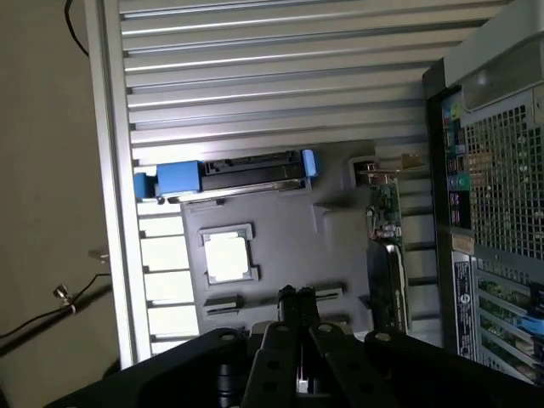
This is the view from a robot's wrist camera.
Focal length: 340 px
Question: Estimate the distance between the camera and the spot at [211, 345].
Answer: Around 9.7 cm.

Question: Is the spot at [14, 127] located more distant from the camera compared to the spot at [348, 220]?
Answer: yes

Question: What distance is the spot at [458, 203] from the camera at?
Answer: It's roughly 33.1 cm from the lens.

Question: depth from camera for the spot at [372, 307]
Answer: Roughly 33.4 cm.

